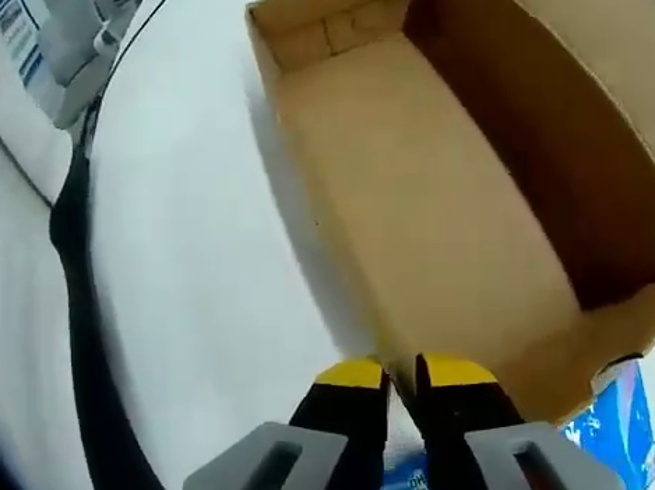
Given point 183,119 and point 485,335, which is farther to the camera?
point 183,119

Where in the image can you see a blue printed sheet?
(617, 427)

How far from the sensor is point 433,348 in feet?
0.54

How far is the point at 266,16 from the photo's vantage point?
0.16 meters

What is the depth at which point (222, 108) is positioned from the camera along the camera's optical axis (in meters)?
0.24

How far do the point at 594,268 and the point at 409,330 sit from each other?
0.434ft

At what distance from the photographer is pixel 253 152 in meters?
0.22

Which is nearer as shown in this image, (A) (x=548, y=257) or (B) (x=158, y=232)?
(A) (x=548, y=257)

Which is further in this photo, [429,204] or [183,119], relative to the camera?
[183,119]

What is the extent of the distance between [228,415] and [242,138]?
0.21 metres

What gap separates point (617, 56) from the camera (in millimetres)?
125

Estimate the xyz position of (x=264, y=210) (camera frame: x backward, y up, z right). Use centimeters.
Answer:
(-20.4, 2.4, -4.5)

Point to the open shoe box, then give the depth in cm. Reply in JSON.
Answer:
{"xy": [443, 204], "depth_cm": 17.8}

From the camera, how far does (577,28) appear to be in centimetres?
14.8

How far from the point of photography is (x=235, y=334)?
0.615 feet

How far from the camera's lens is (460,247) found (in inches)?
6.76

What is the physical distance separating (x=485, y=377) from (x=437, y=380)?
1.6 cm

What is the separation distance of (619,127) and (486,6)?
4.63 inches

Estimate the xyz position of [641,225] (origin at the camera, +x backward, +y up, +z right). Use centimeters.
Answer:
(-8.8, 0.7, 16.3)
